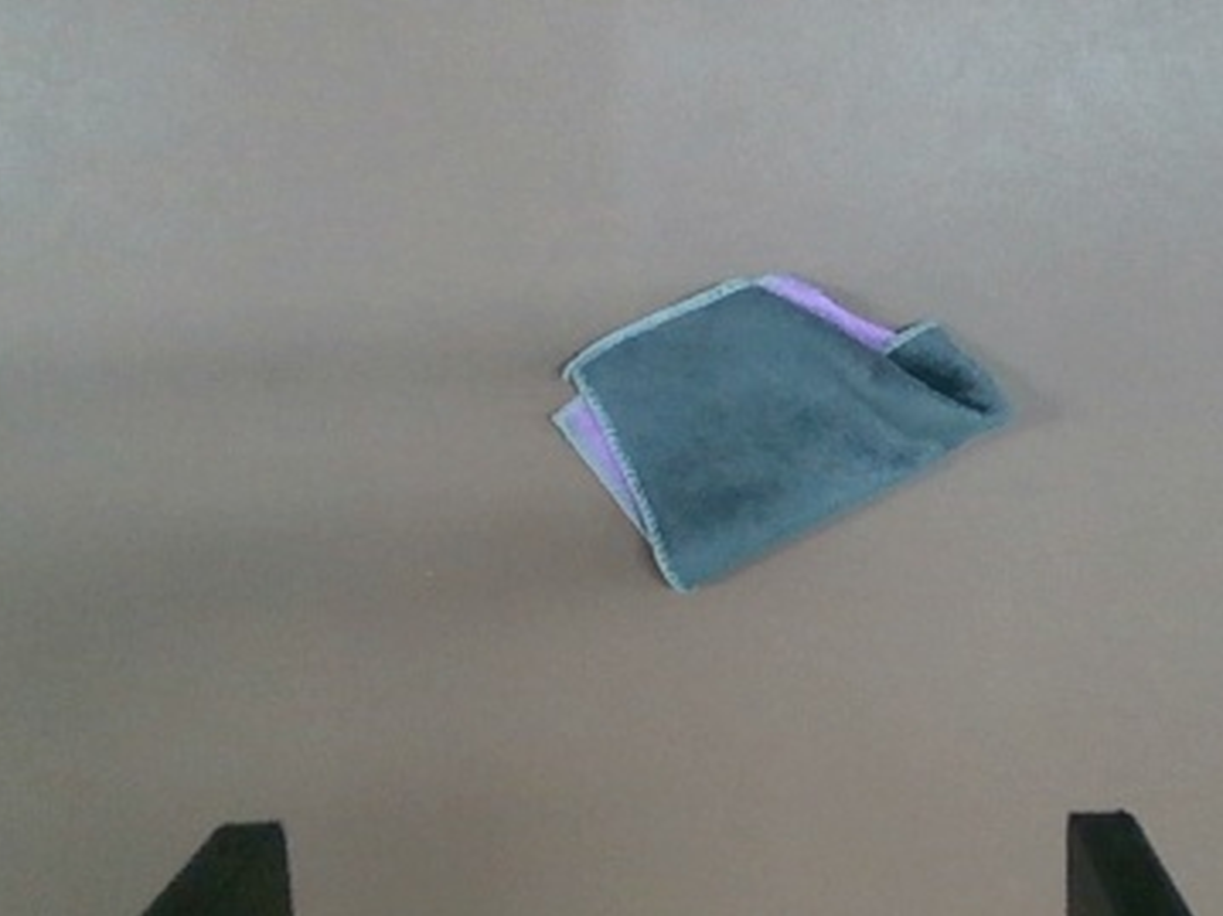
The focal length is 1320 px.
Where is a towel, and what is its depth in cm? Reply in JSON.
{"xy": [775, 430], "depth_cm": 60.5}
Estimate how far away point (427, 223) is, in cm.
60.4
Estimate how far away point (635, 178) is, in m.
0.600
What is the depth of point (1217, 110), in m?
0.589
